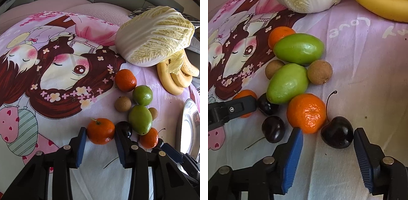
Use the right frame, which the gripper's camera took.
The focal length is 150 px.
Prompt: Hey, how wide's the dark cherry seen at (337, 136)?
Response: 1 inch

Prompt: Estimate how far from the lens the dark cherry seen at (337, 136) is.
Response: 5 inches

